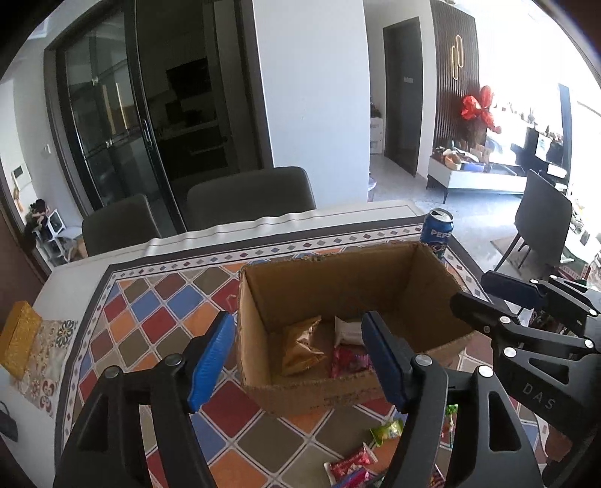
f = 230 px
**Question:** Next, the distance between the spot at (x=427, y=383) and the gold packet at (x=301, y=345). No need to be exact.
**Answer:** Roughly 9 in.

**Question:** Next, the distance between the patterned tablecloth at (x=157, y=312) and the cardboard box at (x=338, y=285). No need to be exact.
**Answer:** Roughly 14 in.

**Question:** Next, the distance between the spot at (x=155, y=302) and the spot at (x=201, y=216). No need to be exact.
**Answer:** Roughly 11 in.

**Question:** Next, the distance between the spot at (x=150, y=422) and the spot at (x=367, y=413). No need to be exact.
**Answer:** Roughly 13 in.

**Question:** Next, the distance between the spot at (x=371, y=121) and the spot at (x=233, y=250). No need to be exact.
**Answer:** Roughly 127 in.

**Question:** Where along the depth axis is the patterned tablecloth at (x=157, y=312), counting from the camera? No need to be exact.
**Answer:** Roughly 16 in.

